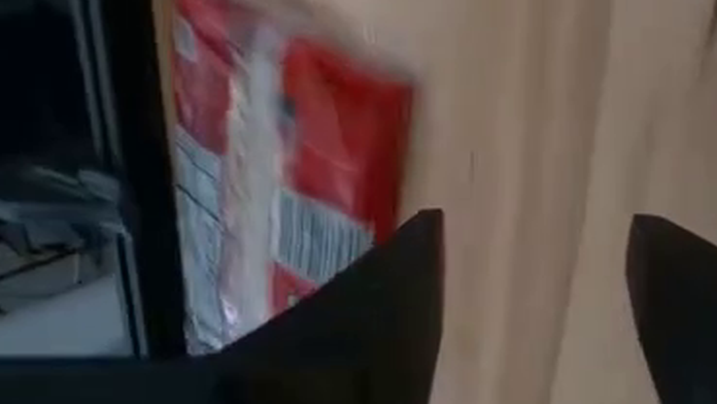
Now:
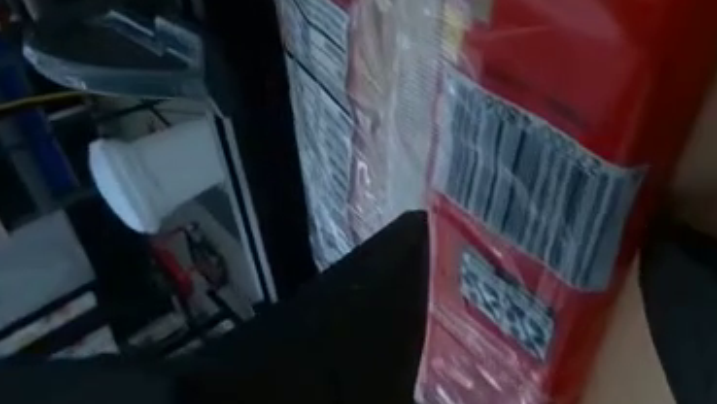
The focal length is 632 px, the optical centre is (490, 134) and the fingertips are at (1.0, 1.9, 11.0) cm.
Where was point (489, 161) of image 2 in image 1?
[299, 234]
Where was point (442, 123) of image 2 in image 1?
[274, 216]
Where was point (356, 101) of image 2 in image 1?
[225, 212]
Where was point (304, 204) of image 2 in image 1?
[182, 299]
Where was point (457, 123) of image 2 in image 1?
[282, 215]
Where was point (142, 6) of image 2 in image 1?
[67, 164]
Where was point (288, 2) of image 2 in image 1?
[183, 157]
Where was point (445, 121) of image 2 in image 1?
[276, 215]
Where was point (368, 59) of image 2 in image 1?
[233, 185]
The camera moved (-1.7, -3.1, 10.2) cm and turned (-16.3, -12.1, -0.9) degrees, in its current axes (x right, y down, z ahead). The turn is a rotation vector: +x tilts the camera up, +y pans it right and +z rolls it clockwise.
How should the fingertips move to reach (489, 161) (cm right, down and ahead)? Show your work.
Same point in image 1: (299, 234)
Lens distortion: small
Corrected for the turn = (299, 234) rotated by (16.3, 12.1, 0.9) degrees = (439, 50)
Disparity in y = 50 - 161 = -111 px
Pixels from centre = 50 - 134 = -84 px
Depth = (focal length * move down - pixels from centre * move ahead) / disparity = (632 * (-3.1) - (-84) * 10.2) / (-111) = (-1959.2 - (-856.8)) / (-111) = -1102.4 / (-111) = 9.9 cm
Right of the camera = (x - centre x) * depth / focal length = (489 - 490) * 9.9 / 632 = 0.0 cm
Down from the camera = (y - centre y) * depth / focal length = (161 - 134) * 9.9 / 632 = 0.4 cm
From the fingertips = (right, down, depth) - fingertips = (0.0, 0.4, 9.9) - (1.0, 1.9, 11.0) = (-1.0, -1.5, -1.1) cm
Between the fingers? maybe
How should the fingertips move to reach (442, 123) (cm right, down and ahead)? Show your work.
Same point in image 1: (274, 216)
Lens distortion: small
Corrected for the turn = (274, 216) rotated by (16.3, 12.1, 0.9) degrees = (415, 32)
Disparity in y = 32 - 123 = -91 px
Pixels from centre = 32 - 134 = -102 px
Depth = (focal length * move down - pixels from centre * move ahead) / disparity = (632 * (-3.1) - (-102) * 10.2) / (-91) = (-1959.2 - (-1040.4)) / (-91) = -918.8 / (-91) = 10.1 cm
Right of the camera = (x - centre x) * depth / focal length = (442 - 490) * 10.1 / 632 = -0.8 cm
Down from the camera = (y - centre y) * depth / focal length = (123 - 134) * 10.1 / 632 = -0.2 cm
From the fingertips = (right, down, depth) - fingertips = (-0.8, -0.2, 10.1) - (1.0, 1.9, 11.0) = (-1.8, -2.1, -0.9) cm
Between the fingers? no
